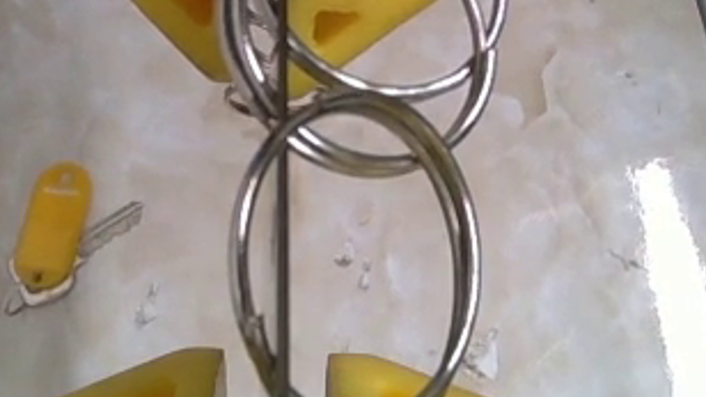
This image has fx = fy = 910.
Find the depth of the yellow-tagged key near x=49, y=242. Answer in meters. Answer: 0.327
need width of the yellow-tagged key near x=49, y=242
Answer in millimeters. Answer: 23
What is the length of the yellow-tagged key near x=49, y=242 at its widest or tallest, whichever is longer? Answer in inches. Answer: 1.9
